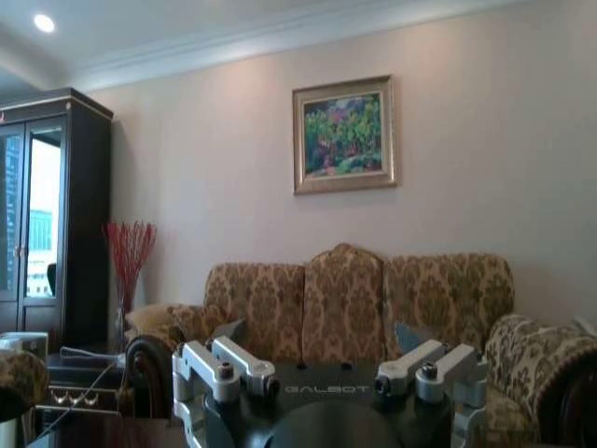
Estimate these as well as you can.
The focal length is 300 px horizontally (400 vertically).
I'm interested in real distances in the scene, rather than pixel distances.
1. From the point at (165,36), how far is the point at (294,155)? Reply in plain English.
The Euclidean distance from the point at (165,36) to the point at (294,155) measures 143 cm.
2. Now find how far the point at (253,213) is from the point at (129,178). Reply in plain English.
Between the point at (129,178) and the point at (253,213), the distance is 125 cm.
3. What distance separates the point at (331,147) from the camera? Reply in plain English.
By my estimate, the point at (331,147) is 234 cm from the camera.
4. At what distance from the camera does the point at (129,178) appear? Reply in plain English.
The distance between the lens and the point at (129,178) is 275 cm.
